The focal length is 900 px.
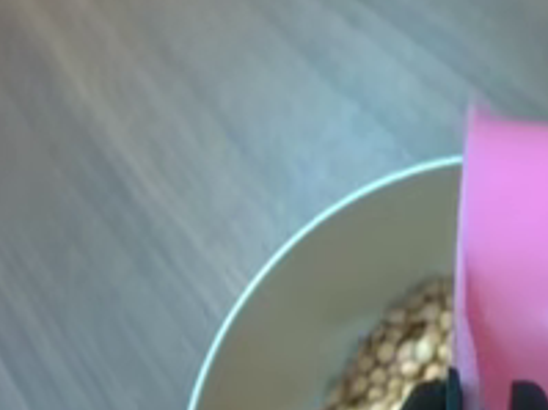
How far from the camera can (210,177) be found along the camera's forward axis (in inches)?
16.92

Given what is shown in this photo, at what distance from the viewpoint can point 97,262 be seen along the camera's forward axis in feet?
1.407

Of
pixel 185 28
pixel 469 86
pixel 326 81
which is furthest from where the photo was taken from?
pixel 185 28

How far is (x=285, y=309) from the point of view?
0.282 meters

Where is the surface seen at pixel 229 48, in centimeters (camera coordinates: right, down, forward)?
(-2.1, -8.0, 46.4)

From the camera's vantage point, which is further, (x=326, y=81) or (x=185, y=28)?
(x=185, y=28)

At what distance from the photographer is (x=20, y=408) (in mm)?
407

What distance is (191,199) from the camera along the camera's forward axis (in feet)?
1.403

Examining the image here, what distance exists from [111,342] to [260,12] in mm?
178

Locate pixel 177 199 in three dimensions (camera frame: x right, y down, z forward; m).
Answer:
(-0.041, -0.004, 0.430)

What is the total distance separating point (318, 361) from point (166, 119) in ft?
0.634

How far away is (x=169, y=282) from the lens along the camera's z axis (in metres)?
0.411

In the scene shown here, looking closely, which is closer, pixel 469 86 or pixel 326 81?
pixel 469 86

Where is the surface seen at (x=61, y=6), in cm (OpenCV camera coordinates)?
(-11.3, -11.0, 51.8)

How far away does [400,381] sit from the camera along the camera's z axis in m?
0.291

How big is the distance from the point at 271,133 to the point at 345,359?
0.499ft

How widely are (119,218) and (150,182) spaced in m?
0.021

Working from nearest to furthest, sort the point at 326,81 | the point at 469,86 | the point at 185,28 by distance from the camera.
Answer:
the point at 469,86 → the point at 326,81 → the point at 185,28

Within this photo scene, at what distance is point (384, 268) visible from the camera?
0.296 meters

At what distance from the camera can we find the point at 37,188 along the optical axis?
46.1 cm

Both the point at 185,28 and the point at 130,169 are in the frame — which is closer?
the point at 130,169

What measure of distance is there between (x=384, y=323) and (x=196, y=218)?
0.139 meters

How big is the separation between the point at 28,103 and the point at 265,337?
0.259 meters
